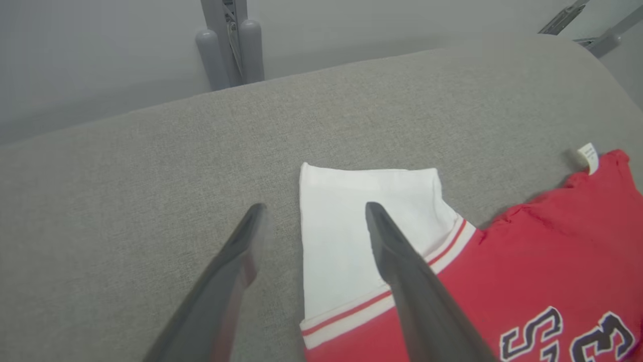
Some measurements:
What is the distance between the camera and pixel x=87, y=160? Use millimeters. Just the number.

202

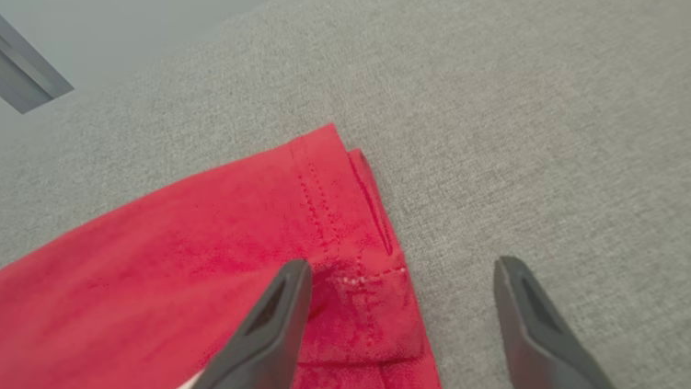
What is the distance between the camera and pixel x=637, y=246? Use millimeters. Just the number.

115

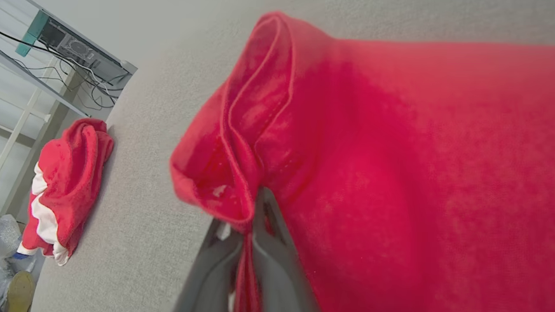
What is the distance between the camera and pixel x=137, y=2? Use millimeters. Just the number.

756

